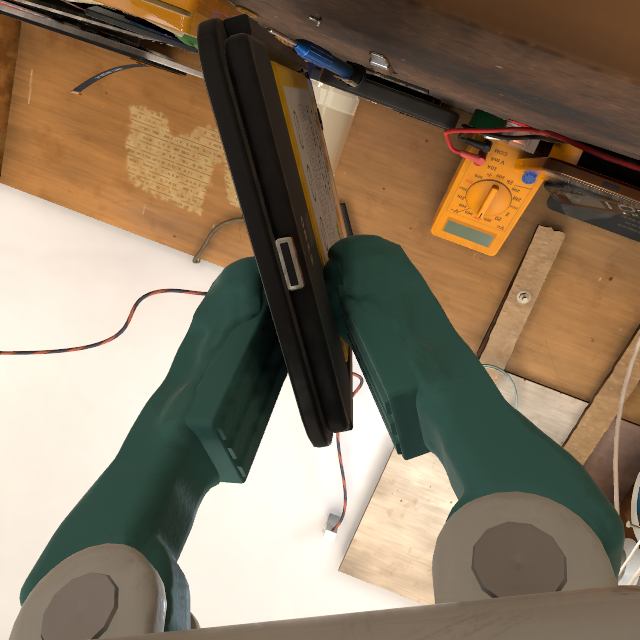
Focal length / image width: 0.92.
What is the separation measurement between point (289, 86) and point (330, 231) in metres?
0.038

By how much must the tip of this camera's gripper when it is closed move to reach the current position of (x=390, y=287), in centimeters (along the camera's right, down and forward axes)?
(1.3, 0.1, -2.0)

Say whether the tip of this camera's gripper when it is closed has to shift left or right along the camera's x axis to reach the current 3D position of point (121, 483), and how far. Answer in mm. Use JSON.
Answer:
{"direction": "left", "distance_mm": 28}

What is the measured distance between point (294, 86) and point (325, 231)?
0.033 metres

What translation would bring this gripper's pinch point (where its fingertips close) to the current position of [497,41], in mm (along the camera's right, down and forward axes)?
(38, -52, 1)

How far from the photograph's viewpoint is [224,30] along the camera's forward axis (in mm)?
88

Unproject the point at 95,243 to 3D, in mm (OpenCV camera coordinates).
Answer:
(-259, -88, 687)

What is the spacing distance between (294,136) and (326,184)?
5.8 cm

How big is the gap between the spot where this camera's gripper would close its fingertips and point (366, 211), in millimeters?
502

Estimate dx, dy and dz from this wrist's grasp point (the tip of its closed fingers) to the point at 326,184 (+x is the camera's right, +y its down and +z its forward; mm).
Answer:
(3, -32, 47)

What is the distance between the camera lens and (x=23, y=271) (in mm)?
713

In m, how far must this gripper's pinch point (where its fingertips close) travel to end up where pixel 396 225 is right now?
0.503

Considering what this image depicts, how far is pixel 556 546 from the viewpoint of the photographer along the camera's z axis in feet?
0.202

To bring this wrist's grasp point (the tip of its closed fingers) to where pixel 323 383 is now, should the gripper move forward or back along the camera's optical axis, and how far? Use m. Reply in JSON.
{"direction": "back", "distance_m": 0.024}

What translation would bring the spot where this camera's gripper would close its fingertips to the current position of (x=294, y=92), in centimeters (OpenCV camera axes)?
(-0.5, -4.4, 0.8)

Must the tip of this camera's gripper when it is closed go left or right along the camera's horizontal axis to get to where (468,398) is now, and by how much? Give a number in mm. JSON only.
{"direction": "right", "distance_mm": 22}

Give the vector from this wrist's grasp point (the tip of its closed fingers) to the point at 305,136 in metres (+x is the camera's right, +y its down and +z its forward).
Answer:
(-0.002, -0.036, 0.013)

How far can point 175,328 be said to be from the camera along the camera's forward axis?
2.316ft

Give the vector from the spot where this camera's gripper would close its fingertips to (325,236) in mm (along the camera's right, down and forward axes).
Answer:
(2, -12, 10)

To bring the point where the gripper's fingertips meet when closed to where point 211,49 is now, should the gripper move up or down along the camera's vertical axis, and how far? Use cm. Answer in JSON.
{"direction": "up", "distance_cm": 3.1}
